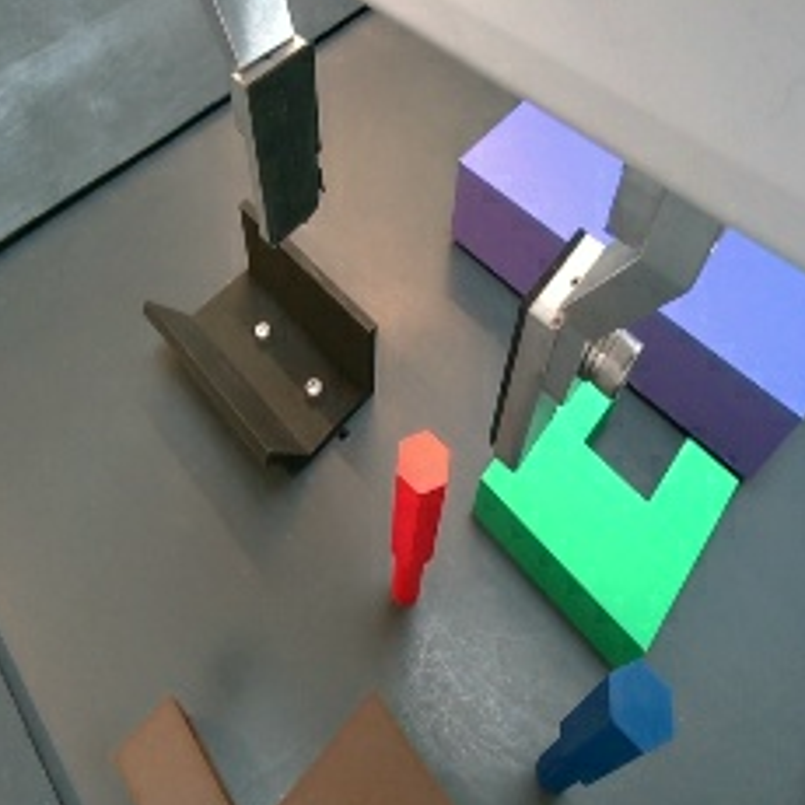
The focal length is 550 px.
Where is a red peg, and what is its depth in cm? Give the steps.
Location: (418, 516)
Edge pixels: (394, 518), (439, 521)
Apparent size = sqrt((439 - 394)^2 + (521 - 518)^2) = 45 px
Actual size ≈ 1.9 cm
Distance from the camera = focal length * actual size / apparent size = 550 * 1.9 / 45 = 23.2 cm
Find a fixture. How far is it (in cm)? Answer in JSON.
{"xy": [267, 348], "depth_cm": 36.2}
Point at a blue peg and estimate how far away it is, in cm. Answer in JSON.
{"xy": [607, 726], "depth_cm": 17.7}
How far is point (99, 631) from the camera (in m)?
0.287
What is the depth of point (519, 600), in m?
0.295
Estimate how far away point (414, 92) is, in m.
0.499
